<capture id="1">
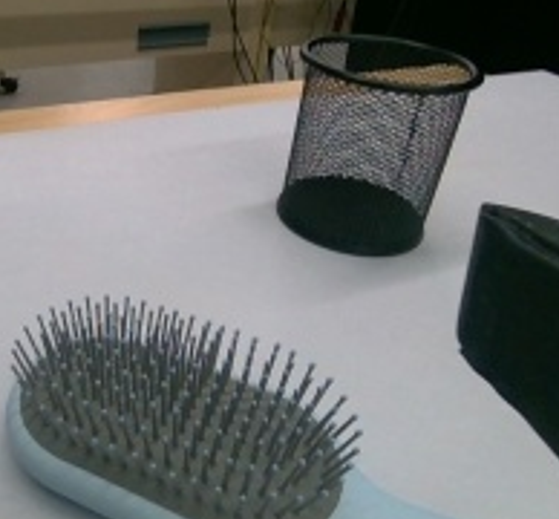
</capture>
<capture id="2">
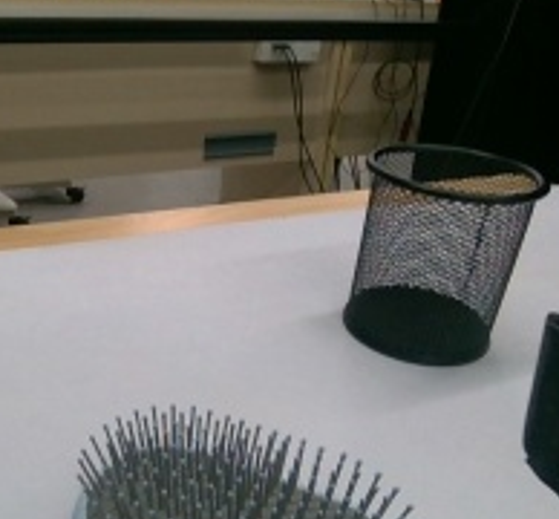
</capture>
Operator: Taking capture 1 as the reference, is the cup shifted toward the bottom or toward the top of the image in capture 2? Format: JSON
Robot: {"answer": "toward the bottom"}
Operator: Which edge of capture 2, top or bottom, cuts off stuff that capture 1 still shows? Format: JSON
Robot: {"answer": "bottom"}
